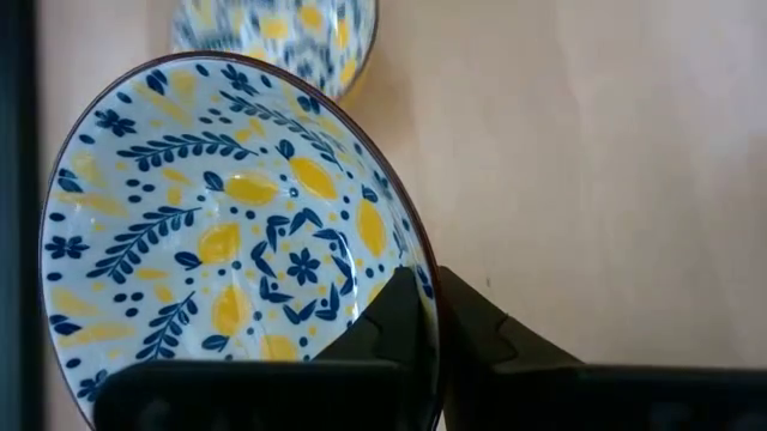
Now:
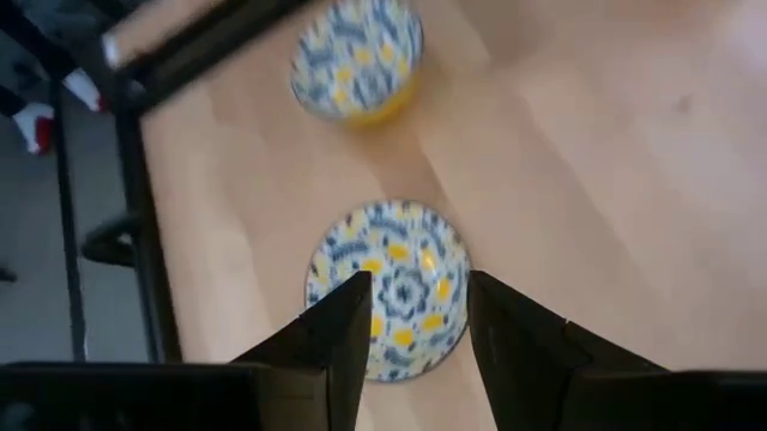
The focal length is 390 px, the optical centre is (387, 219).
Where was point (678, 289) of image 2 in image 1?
[606, 134]
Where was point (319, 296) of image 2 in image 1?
[196, 37]
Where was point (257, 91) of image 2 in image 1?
out of view
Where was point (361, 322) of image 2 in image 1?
on the gripper
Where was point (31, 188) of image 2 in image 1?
out of view
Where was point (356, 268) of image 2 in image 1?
[256, 28]
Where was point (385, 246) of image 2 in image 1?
[296, 7]
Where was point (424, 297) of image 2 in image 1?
[327, 82]
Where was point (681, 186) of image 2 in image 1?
[659, 20]
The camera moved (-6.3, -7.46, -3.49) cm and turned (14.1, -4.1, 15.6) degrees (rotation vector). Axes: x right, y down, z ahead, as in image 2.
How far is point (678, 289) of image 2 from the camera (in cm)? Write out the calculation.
In image 1: (606, 134)
Lens distortion: small
Corrected for the turn = (606, 134) rotated by (-14.1, 4.1, -15.6) degrees = (615, 170)
Disparity in y = 170 - 289 = -119 px
Pixels from centre = 170 - 219 = -49 px
Depth = (focal length × move down - pixels from centre × move ahead) / disparity = (390 × (-7.46) - (-49) × (-3.49)) / (-119) = (-2909.4 - 171.01) / (-119) = -3080.41 / (-119) = 25.9 cm
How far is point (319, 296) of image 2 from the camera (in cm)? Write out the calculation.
In image 1: (196, 37)
Lens distortion: small
Corrected for the turn = (196, 37) rotated by (-14.1, 4.1, -15.6) degrees = (214, 194)
Disparity in x = 214 - 319 = -105 px
Pixels from centre = 214 - 387 = -173 px
Depth = (focal length × move right - pixels from centre × move ahead) / disparity = (390 × (-6.3) - (-173) × (-3.49)) / (-105) = (-2457 - 603.77) / (-105) = -3060.77 / (-105) = 29.2 cm
